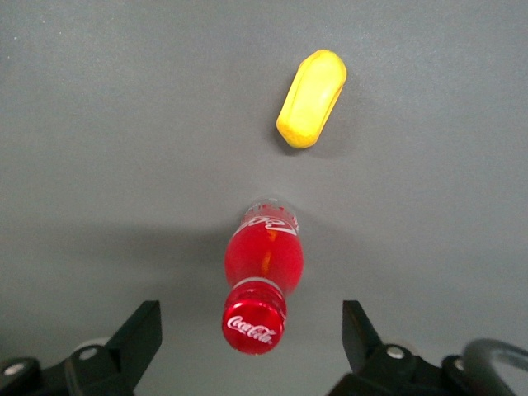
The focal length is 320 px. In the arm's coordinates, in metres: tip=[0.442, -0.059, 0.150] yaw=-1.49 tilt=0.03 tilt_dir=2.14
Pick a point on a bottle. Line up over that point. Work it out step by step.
Bottle: pixel (262, 263)
Where the gripper would land: (247, 307)
Offset right in the picture ≈ 0.006 m
Offset up in the picture ≈ 0.017 m
Picture right, in the arm's axes = (cos(yaw), sin(yaw)) = (cos(-1.49), sin(-1.49)) = (0.081, -0.997)
Picture up, in the arm's axes = (-sin(yaw), cos(yaw)) = (0.997, 0.081)
Move = offset right * picture right + offset up * picture up = 0.006 * (0.081, -0.997) + 0.017 * (0.997, 0.081) = (0.017, -0.005) m
Target = tip + move = (0.442, -0.059) + (0.017, -0.005) = (0.459, -0.064) m
Distance to move = sqrt(0.017^2 + (-0.005)^2) = 0.018 m
Lined up to begin with (within 0.02 m)? 0.018 < 0.02, so yes
